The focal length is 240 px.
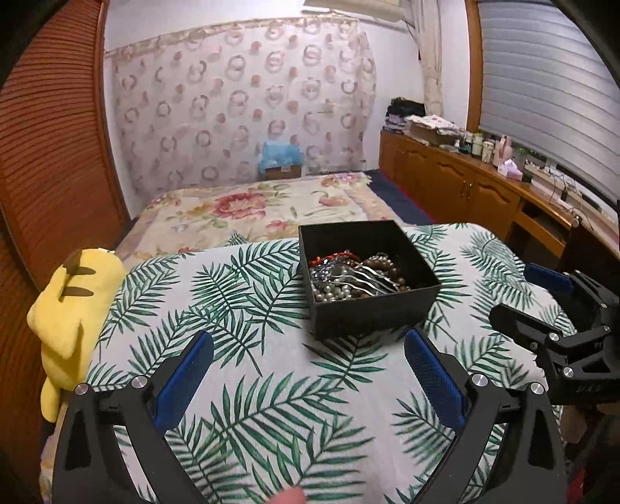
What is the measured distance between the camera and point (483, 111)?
3.993ft

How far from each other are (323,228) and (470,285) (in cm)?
22.1

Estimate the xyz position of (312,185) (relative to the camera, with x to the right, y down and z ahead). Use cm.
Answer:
(1.9, -44.6, 130.0)

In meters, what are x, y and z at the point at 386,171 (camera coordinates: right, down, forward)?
(0.737, -0.890, 2.083)

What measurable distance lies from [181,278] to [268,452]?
250mm

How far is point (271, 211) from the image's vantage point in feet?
3.517

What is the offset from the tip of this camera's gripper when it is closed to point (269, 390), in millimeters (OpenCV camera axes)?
(-35, 76, 56)

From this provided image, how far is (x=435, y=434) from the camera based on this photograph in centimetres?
14.3

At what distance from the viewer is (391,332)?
0.232 metres

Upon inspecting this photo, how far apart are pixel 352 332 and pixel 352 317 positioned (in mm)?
25

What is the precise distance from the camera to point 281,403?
17.7cm

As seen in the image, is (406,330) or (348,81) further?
(348,81)

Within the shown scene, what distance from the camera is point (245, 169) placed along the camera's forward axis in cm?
192.8

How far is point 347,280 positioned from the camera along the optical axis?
0.261 meters

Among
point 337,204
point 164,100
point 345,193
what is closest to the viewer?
point 337,204

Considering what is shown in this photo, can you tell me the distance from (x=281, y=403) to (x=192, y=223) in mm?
1000

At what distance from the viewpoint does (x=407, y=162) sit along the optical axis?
1737 mm

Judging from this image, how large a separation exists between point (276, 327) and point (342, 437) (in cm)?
12.9

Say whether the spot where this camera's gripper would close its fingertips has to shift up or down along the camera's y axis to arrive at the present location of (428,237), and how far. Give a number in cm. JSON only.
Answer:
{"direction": "up", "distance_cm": 7.9}

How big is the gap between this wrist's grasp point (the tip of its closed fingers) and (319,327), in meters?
0.086

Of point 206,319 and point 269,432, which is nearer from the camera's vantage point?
point 269,432

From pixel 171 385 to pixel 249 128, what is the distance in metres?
2.089

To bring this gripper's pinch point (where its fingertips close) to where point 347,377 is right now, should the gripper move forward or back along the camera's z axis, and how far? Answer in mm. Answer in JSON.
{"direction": "forward", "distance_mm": 65}

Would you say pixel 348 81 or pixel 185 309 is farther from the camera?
pixel 348 81

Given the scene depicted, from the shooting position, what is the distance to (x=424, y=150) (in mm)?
1500

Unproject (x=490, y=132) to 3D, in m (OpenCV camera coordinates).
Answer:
(1.415, -1.025, 1.242)

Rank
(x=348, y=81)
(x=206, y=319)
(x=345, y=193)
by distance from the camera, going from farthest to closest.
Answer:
(x=348, y=81)
(x=345, y=193)
(x=206, y=319)
